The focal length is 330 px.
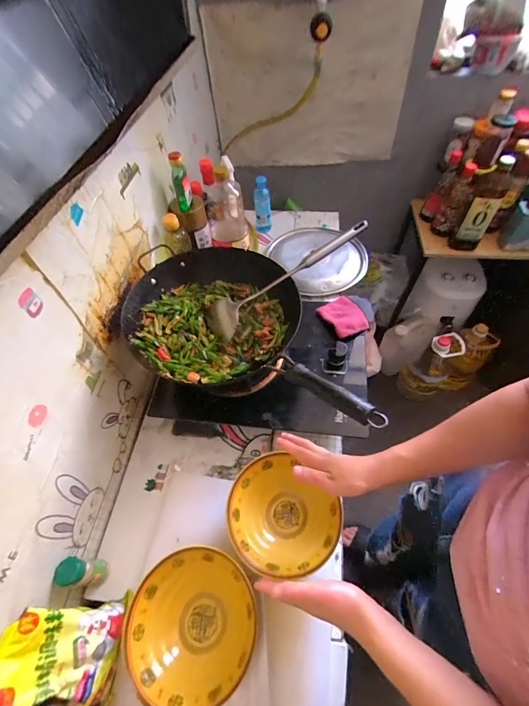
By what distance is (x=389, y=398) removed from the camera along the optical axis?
4.863 ft

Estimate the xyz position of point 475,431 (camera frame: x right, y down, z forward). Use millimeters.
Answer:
(241, 90, 378)

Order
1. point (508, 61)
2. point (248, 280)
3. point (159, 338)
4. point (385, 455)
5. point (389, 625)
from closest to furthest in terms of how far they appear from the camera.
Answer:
point (389, 625), point (385, 455), point (159, 338), point (248, 280), point (508, 61)

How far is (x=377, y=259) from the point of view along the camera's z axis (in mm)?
1384

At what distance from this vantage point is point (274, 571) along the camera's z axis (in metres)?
0.506

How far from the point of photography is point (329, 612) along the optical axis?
36.1 centimetres

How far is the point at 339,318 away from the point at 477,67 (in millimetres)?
1138

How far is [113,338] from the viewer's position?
0.620 meters

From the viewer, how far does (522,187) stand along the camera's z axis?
1.076 m

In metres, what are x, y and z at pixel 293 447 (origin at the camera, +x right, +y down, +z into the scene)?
(0.042, 0.139, 0.489)

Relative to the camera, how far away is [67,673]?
0.442 metres

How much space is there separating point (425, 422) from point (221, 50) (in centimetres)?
155.1

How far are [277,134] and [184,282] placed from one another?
834 mm

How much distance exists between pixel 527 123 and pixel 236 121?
3.181ft

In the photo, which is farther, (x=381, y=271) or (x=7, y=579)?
(x=381, y=271)

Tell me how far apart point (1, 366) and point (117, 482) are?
358 millimetres

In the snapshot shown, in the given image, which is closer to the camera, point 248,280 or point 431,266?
point 248,280

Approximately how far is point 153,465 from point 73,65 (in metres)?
0.666

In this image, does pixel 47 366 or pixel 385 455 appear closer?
pixel 385 455

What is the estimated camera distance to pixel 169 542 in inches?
23.12

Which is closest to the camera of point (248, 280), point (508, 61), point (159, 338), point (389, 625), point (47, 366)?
point (389, 625)

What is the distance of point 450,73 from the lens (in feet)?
3.633

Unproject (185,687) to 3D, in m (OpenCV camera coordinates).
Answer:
(-0.106, 0.452, 0.447)
